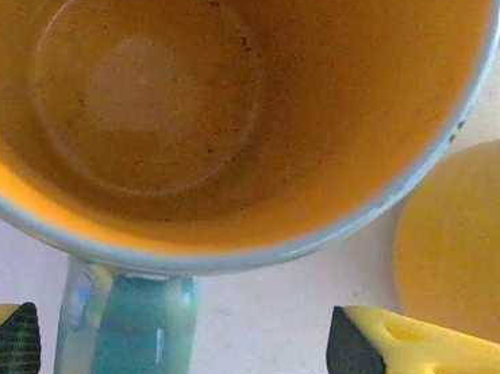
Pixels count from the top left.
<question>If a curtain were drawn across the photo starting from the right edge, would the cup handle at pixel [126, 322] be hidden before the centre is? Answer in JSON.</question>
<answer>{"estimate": "no"}</answer>
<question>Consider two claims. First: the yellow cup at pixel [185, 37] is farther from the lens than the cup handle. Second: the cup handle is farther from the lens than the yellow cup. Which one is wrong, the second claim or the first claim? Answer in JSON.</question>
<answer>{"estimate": "the second claim"}</answer>
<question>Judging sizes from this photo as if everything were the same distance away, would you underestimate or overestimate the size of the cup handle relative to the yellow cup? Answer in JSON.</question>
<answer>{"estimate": "overestimate"}</answer>
